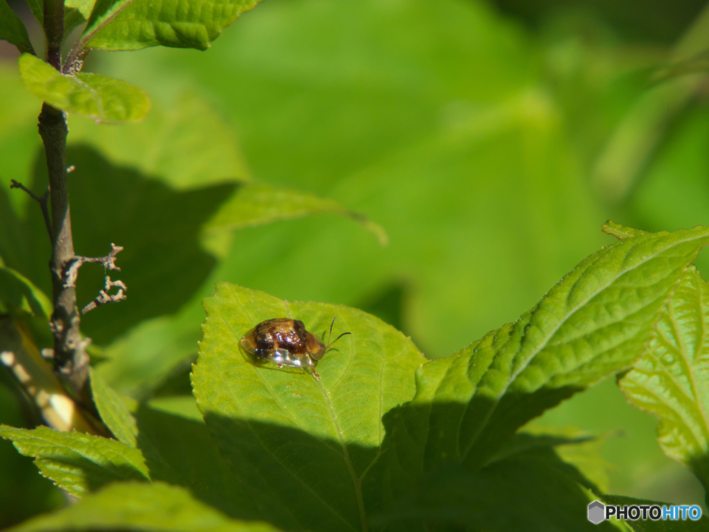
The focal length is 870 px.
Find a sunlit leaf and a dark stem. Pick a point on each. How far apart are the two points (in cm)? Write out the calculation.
Sunlit leaf: at (84, 92), depth ~ 7.8 cm
Dark stem: at (62, 258), depth ~ 9.1 cm
Gap in the image plane ~ 1.6 cm
Depth gap = 9.1 - 7.8 = 1.3 cm
Distance = sqrt(gap in the image plane**2 + depth gap**2) = sqrt(1.6**2 + 1.3**2) = 2.1 cm
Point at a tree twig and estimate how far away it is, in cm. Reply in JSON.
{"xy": [39, 201], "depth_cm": 9.1}
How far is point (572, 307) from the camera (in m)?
0.088
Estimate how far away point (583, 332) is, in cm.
8.6
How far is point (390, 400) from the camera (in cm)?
9.5
